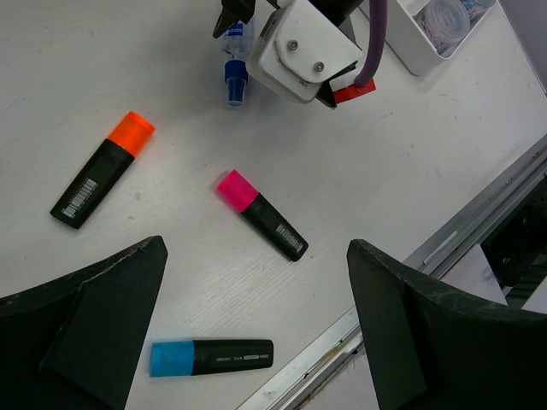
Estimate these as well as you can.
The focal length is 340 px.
Getting the pink highlighter seen at column 238, row 192 to the orange highlighter seen at column 120, row 149 means moving it which way on screen, right or left?
Answer: left
If the gripper were moved 5.8 cm forward, would its fingertips pass beyond the orange highlighter seen at column 120, row 149?
Answer: no
fingertips past the pink highlighter seen at column 238, row 192 after moving the gripper 20 cm forward?
Answer: yes
